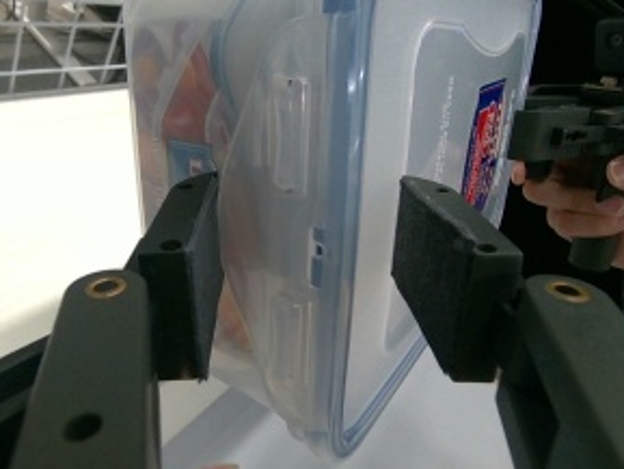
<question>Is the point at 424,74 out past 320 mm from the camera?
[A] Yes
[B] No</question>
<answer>[B]</answer>
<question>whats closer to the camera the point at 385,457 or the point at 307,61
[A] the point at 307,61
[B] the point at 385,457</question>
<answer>[A]</answer>
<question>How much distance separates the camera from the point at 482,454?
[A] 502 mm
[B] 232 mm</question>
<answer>[A]</answer>
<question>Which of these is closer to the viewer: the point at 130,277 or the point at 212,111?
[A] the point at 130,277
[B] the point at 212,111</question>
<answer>[A]</answer>
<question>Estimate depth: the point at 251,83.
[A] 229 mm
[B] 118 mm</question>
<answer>[B]</answer>
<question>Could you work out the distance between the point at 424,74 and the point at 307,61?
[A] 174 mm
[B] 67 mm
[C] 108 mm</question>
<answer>[B]</answer>
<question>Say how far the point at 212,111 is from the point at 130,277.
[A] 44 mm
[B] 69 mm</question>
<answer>[B]</answer>
